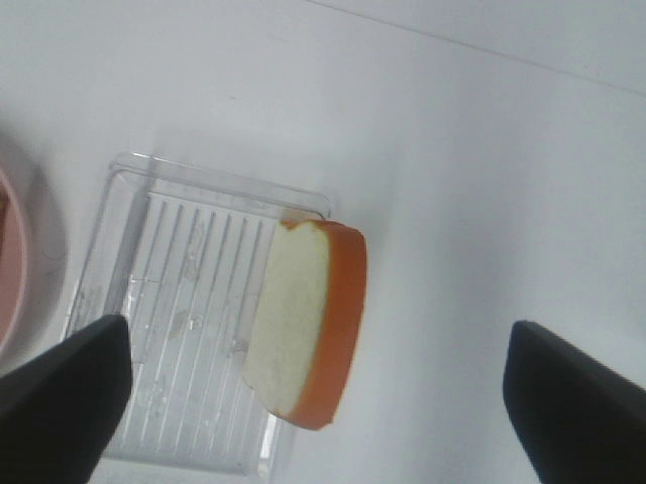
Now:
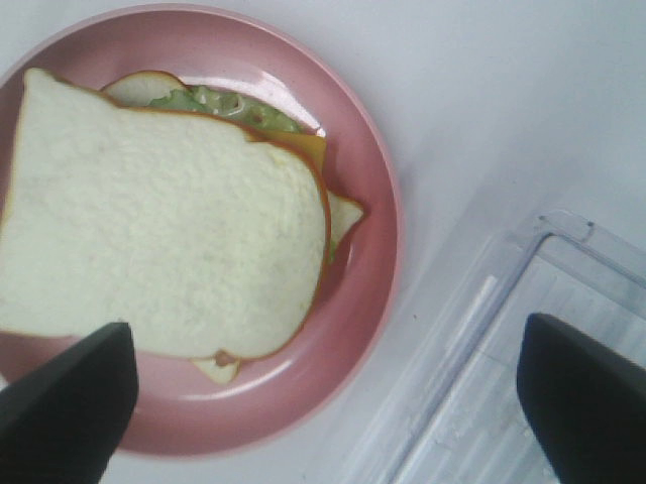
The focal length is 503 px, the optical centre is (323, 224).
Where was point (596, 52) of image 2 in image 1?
[141, 33]
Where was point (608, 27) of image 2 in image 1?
[143, 13]
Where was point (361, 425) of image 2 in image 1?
hidden
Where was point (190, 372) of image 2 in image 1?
out of view
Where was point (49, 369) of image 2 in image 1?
on the gripper
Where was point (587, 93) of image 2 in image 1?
[148, 62]
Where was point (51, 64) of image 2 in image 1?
out of view
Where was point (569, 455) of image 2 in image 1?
on the gripper
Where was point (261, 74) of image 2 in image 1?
out of view
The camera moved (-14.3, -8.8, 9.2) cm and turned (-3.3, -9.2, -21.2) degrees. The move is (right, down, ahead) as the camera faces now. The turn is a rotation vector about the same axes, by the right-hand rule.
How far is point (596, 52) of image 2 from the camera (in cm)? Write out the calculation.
In image 1: (141, 33)
Lens distortion: small
Without the rotation = (141, 33) rotated by (3.3, 9.2, 21.2) degrees = (307, -32)
Shift in x = 307 − 596 = -289 px
Pixels from centre = 307 − 323 = -16 px
Depth = (focal length × move right − pixels from centre × move ahead) / shift = (503 × (-14.3) − (-16) × 9.2) / (-289) = (-7192.9 − (-147.2)) / (-289) = -7045.7 / (-289) = 24.4 cm
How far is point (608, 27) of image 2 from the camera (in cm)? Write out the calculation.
In image 1: (143, 13)
Lens distortion: small
Without the rotation = (143, 13) rotated by (3.3, 9.2, 21.2) degrees = (316, -51)
Shift in x = 316 − 608 = -292 px
Pixels from centre = 316 − 323 = -7 px
Depth = (focal length × move right − pixels from centre × move ahead) / shift = (503 × (-14.3) − (-7) × 9.2) / (-292) = (-7192.9 − (-64.4)) / (-292) = -7128.5 / (-292) = 24.4 cm
